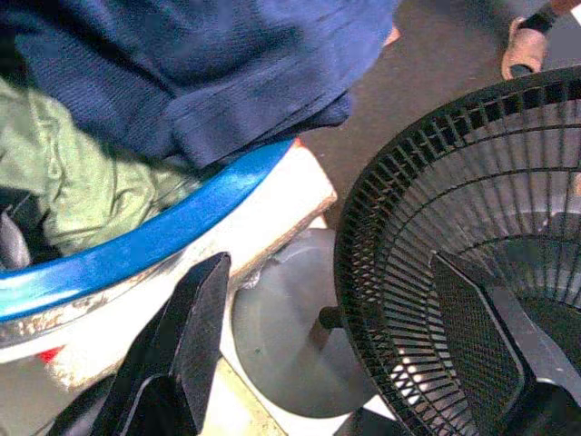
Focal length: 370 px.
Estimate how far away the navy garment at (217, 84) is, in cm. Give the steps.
Real size ~ 11.3 cm
Opposite edges: (34, 84), (352, 84)
Size in pixels = 352 - 34 = 318 px
Depth = focal length * real size / size in pixels = 370 * 11.3 / 318 = 13.1 cm
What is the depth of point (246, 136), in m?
0.125
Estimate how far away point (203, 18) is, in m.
0.119
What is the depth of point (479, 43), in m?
1.043
